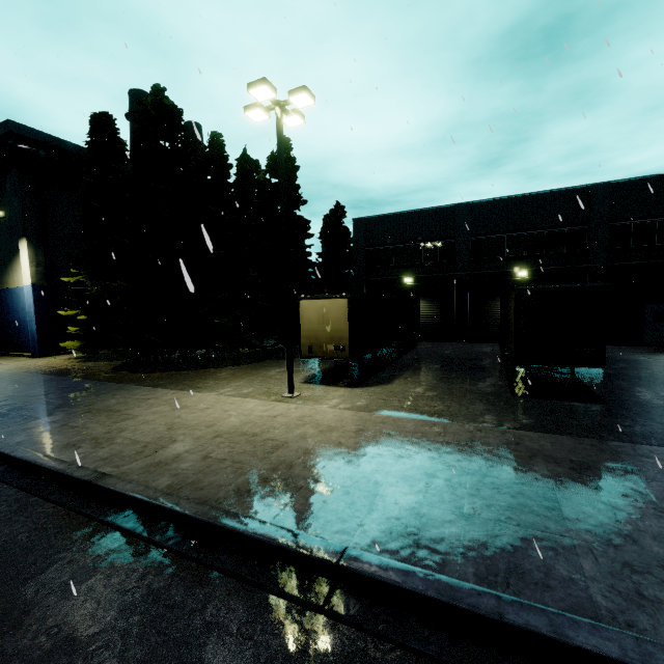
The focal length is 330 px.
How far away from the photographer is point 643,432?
7.89m

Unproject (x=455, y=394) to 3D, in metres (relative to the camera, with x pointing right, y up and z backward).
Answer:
(4.27, -2.16, -11.45)

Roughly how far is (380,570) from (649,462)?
5.81 metres

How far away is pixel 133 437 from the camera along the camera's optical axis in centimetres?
815

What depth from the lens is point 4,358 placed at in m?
24.4

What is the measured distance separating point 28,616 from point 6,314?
32006 mm

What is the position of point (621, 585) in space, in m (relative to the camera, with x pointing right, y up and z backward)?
(3.12, -2.73, -3.57)

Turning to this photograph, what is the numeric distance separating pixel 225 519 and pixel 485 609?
345 centimetres

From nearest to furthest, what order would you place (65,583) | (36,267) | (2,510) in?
1. (65,583)
2. (2,510)
3. (36,267)

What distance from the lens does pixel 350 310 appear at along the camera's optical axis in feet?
40.8

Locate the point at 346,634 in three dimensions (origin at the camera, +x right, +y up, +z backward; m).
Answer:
(0.14, -3.11, -3.41)

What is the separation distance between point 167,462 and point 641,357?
2179cm

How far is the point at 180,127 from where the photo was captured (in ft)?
63.4

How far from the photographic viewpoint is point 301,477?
6000 mm

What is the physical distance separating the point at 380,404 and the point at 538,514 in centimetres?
607

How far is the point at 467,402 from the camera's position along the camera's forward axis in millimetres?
10602

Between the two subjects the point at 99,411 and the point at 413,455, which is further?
the point at 99,411

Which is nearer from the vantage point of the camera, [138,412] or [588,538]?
[588,538]

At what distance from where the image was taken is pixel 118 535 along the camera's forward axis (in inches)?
197

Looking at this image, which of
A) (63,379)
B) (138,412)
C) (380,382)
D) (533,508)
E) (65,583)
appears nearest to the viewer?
(65,583)

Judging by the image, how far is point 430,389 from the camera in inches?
480

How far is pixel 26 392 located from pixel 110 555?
1229 cm

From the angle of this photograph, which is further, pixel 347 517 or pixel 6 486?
pixel 6 486
